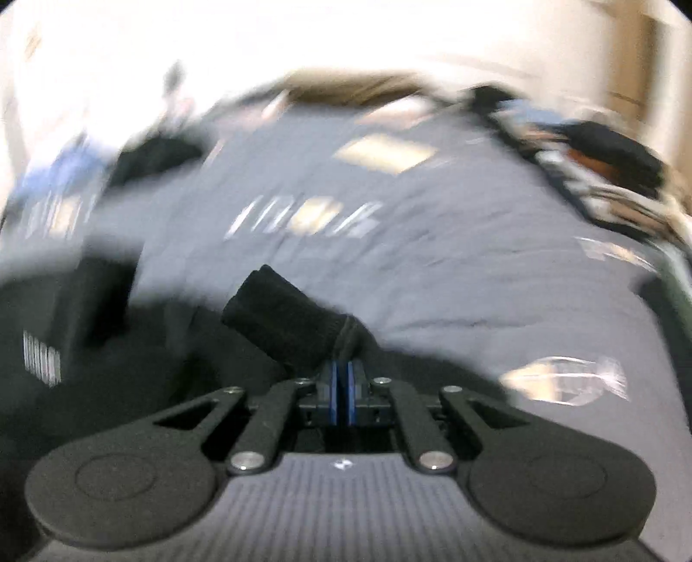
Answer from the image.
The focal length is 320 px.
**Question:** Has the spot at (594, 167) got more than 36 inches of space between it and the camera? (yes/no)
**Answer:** no

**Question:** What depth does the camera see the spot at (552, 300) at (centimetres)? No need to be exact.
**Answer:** 30 centimetres

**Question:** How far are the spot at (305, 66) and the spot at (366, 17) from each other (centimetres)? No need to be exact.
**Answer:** 45 centimetres

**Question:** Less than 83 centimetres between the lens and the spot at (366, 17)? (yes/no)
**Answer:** no

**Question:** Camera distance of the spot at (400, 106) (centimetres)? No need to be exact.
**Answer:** 116 centimetres

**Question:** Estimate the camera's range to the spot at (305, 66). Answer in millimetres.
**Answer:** 1155 millimetres

